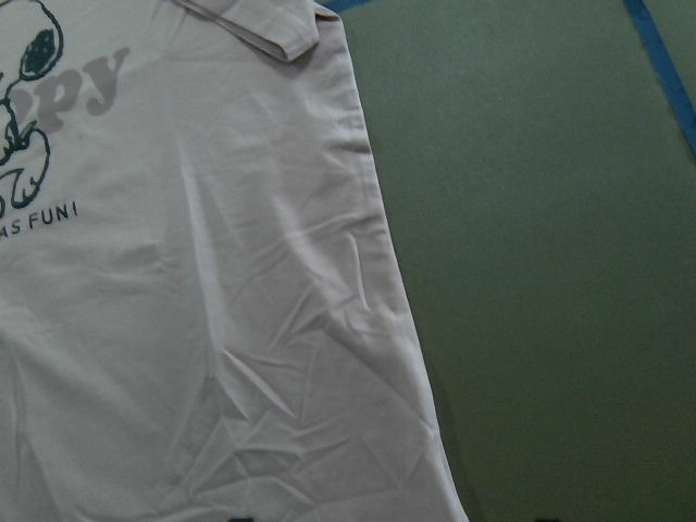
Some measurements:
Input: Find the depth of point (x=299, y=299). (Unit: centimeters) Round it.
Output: I'd say 27 cm.
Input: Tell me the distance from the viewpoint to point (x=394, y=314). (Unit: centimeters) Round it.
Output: I'd say 26 cm.
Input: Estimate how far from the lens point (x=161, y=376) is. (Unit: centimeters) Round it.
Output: The depth is 28 cm.
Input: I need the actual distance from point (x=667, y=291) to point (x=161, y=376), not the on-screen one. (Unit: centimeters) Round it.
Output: Somewhere around 26 cm.
